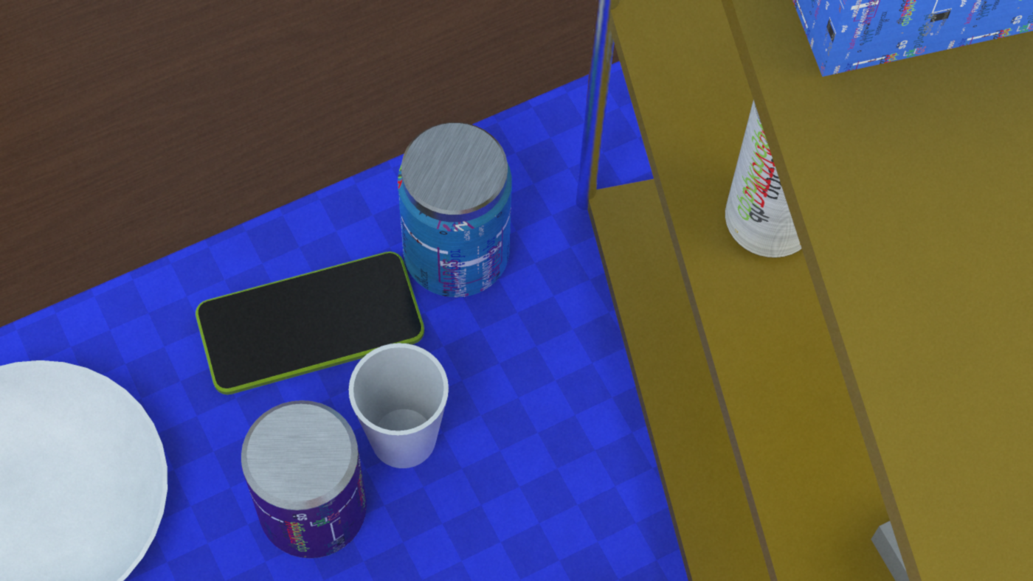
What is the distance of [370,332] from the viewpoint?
131.7 centimetres

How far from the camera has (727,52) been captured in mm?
1124

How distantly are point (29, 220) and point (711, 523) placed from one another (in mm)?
1180

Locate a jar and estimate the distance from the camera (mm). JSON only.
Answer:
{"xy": [455, 209], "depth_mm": 1224}

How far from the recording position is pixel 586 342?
1.326 meters

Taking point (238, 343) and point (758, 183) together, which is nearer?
point (758, 183)

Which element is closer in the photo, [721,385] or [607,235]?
[721,385]

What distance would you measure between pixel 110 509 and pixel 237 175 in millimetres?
982

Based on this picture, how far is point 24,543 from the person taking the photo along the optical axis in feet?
4.098

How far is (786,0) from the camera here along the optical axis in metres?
0.846

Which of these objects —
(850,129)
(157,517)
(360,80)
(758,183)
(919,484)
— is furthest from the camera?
(360,80)

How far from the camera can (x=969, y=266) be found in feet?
2.588

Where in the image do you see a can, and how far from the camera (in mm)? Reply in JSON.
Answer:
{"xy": [305, 478], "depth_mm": 1161}

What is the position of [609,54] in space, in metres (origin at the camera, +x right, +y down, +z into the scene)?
(0.059, -0.151, 1.184)

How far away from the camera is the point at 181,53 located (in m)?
2.271

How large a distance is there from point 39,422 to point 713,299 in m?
0.506

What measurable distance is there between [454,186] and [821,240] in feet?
1.552

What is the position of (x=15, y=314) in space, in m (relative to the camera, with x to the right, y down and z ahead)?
(-0.574, 0.027, 2.114)

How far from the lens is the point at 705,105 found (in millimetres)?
1108
